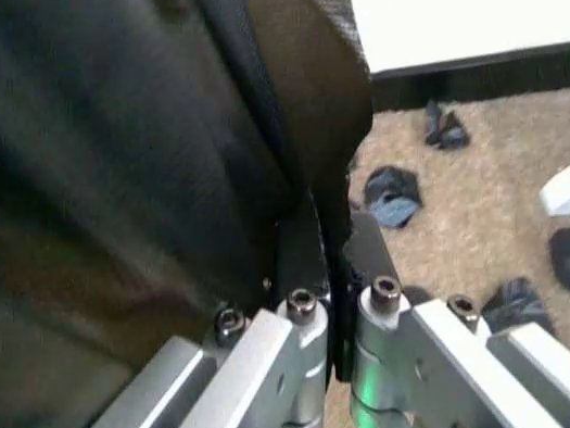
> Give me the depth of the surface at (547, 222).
I'd estimate 0.386 metres.
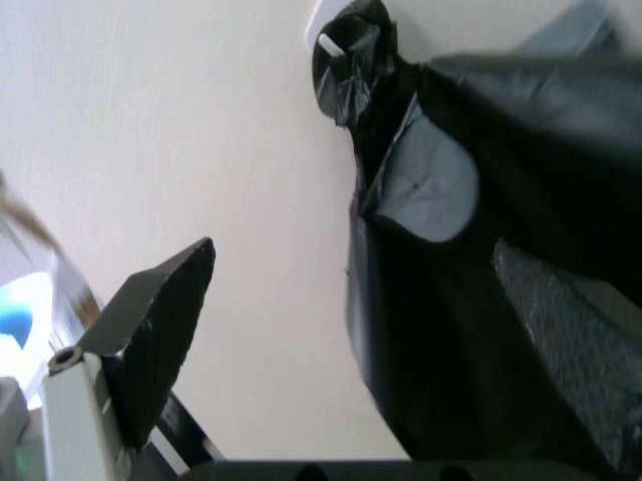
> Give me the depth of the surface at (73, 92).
I'd estimate 0.471 metres.
